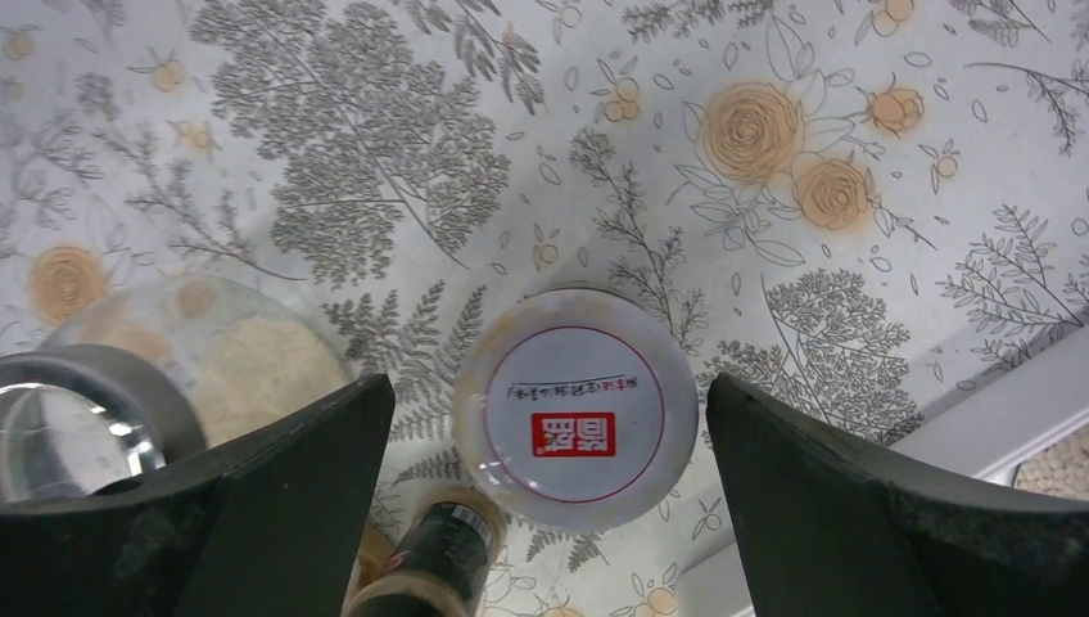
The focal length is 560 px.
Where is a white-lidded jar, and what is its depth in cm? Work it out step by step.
Pixel: (577, 408)
Opposite edges: (469, 353), (686, 465)
Apparent span = sqrt((686 - 469)**2 + (465 - 353)**2) = 244 px
Physical span ~ 6.0 cm
Distance = focal length * physical span / apparent span = 560 * 6.0 / 244 = 13.8 cm
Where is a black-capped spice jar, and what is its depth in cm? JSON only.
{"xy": [429, 585], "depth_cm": 16.7}
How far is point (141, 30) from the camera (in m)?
0.234
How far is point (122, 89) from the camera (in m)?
0.237
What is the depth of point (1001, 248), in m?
0.214
